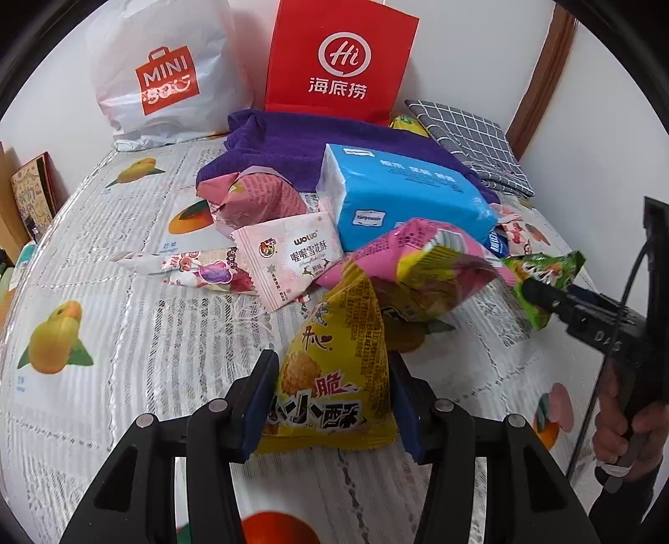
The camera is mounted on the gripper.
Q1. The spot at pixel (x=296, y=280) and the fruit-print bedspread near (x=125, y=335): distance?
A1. I get 4.6 inches.

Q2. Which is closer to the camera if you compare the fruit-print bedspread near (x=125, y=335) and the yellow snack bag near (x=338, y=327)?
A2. The yellow snack bag, I think.

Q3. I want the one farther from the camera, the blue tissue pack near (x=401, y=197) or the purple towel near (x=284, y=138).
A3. The farther one is the purple towel.

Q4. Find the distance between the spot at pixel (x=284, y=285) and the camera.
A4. 5.7 inches.

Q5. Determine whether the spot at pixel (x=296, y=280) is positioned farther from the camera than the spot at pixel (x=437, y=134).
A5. nope

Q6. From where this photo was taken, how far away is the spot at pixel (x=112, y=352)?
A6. Around 4.4 inches.

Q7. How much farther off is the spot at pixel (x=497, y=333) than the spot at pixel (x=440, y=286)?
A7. Around 1.9 inches deeper.

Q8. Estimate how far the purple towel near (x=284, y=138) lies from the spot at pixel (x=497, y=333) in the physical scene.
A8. Best guess: 14.6 inches.

